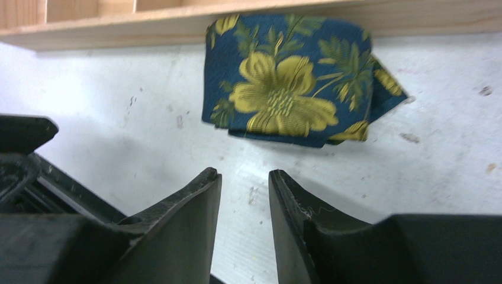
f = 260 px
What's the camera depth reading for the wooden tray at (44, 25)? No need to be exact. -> Around 22 cm.
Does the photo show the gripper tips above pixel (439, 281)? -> Yes.
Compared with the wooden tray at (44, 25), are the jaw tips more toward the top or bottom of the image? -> The jaw tips are closer to the bottom edge than the wooden tray at (44, 25).
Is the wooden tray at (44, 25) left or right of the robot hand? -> Confirmed: left.
